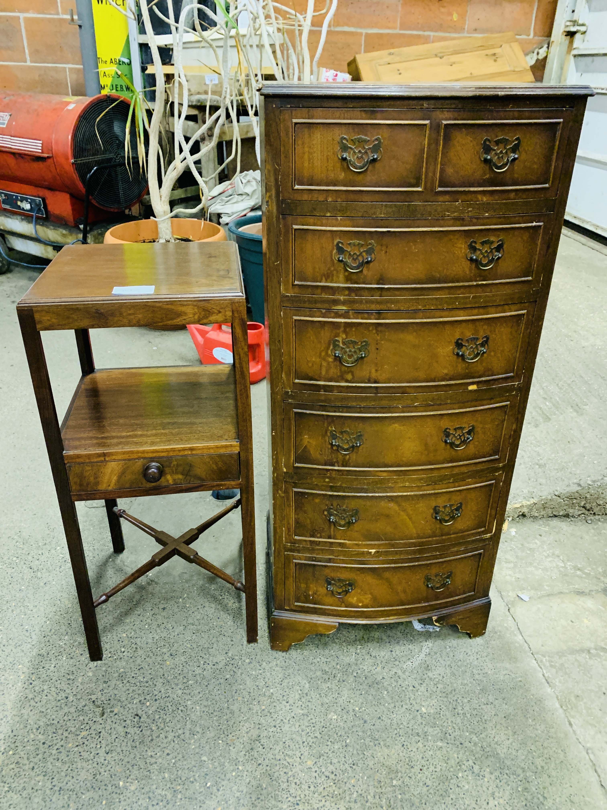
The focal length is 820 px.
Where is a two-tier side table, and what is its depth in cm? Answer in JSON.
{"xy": [146, 401], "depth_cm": 155.5}
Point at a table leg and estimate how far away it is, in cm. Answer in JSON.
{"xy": [59, 476], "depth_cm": 143.1}
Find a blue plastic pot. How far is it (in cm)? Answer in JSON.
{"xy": [251, 262], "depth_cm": 257.1}
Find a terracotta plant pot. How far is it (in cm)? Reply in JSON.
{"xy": [152, 231], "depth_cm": 285.5}
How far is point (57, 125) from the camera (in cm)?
289.3
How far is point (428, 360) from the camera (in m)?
1.394
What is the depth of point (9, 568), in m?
1.787
